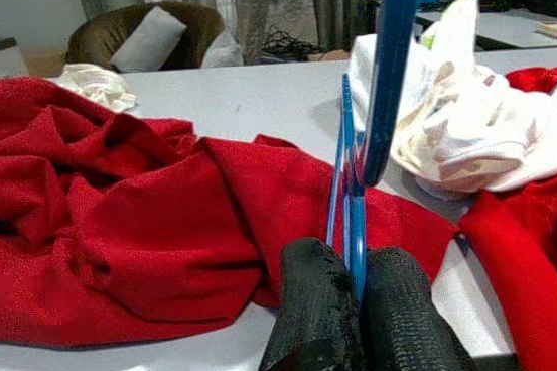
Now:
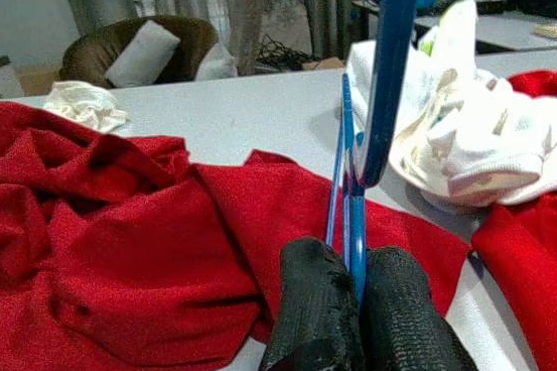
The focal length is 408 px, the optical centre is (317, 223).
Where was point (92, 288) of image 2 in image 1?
[110, 249]
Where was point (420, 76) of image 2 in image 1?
[420, 68]
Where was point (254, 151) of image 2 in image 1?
[259, 136]
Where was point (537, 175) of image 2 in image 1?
[518, 162]
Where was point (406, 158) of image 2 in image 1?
[403, 148]
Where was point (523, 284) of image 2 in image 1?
[502, 262]
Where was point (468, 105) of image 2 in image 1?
[464, 98]
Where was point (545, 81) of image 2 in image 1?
[540, 77]
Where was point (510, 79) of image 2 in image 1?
[507, 75]
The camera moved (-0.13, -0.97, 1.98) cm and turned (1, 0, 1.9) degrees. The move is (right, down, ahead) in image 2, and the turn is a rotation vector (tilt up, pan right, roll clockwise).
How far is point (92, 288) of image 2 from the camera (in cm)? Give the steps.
Match in image 1: (110, 249)
Lens distortion: small
With the camera's turn undone = (110, 249) rotated by (-1, 0, -1.9) degrees = (111, 263)
Shift in y = 263 − 288 = -25 px
Pixels from centre = 263 − 223 = 40 px
Depth = (focal length × move down − pixels from centre × move ahead) / shift = (408 × (-0.97) − 40 × 1.98) / (-25) = (-395.76 − 79.2) / (-25) = -474.96 / (-25) = 19.0 cm
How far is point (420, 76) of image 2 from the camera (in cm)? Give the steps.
Match in image 1: (420, 68)
Lens distortion: small
With the camera's turn undone = (420, 68) rotated by (-1, 0, -1.9) degrees = (414, 73)
Shift in x = 414 − 420 = -6 px, too small to triangulate
Depth ≈ 39.3 cm
